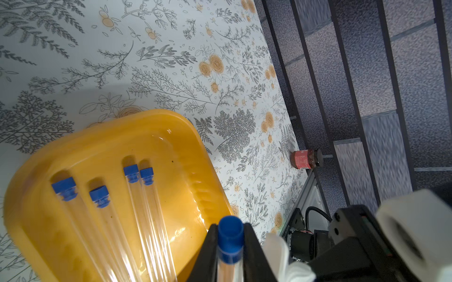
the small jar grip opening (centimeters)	5.5
